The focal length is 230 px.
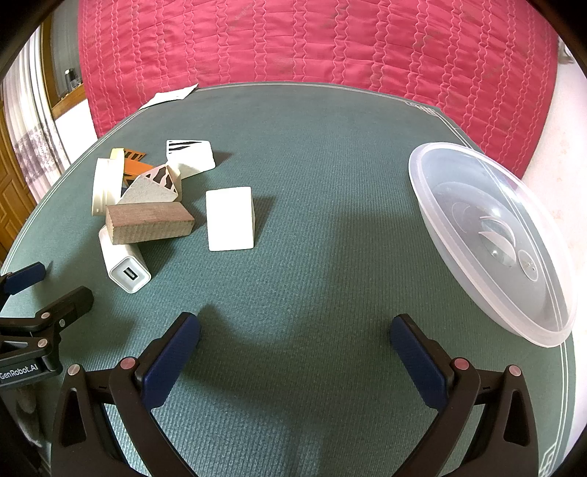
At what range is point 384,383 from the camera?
0.092m

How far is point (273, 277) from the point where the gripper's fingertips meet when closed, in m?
0.024

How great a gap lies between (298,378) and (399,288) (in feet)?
0.256

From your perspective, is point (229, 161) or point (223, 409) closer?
point (223, 409)

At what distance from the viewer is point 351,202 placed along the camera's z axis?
0.170 m

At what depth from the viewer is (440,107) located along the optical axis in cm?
43.6

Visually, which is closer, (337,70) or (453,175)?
(453,175)

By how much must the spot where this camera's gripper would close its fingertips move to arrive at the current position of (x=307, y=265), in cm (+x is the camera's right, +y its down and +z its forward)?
(0.7, -2.6, 0.5)

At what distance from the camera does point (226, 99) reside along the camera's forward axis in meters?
0.351

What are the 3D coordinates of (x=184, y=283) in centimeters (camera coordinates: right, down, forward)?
(-6.7, 2.1, 12.5)

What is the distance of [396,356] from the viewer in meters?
0.101

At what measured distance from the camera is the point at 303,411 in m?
0.085

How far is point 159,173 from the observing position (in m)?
0.138

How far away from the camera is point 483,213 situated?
0.170 metres

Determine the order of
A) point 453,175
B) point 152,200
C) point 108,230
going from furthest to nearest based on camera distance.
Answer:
point 453,175 > point 152,200 > point 108,230

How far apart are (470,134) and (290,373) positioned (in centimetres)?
76.2

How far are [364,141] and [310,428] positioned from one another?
275mm

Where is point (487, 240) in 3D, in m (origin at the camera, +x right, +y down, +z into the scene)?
(0.173, -0.007, 0.147)

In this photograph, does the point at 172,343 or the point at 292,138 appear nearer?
the point at 172,343

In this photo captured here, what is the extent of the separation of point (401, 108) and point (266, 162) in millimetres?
347

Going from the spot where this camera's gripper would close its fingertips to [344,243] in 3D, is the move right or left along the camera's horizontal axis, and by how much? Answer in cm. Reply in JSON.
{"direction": "right", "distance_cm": 3.2}

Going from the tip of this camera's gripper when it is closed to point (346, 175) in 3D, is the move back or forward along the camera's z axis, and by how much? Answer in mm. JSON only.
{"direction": "forward", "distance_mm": 64}

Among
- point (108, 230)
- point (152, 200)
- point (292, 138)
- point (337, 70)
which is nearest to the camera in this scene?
point (108, 230)

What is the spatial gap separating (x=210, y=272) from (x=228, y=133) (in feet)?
0.661

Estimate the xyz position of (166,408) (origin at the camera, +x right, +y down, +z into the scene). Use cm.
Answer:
(-6.5, 8.2, 8.0)

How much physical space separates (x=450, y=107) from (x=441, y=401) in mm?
699

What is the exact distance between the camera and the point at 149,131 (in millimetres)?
284
